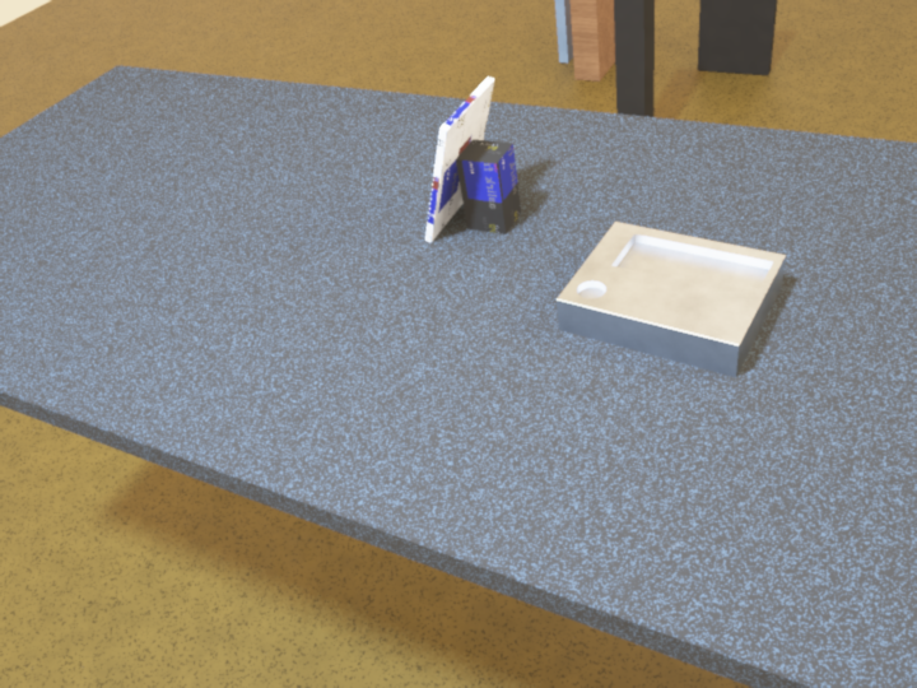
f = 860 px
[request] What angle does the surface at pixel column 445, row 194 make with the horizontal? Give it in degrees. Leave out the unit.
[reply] 73
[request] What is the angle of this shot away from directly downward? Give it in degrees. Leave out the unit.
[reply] 49
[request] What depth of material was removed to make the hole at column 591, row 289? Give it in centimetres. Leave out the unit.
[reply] 0.7
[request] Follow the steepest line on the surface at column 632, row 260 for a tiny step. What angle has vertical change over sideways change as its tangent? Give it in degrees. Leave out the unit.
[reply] 1
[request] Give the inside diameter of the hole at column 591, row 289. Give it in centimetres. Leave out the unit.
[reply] 2.5
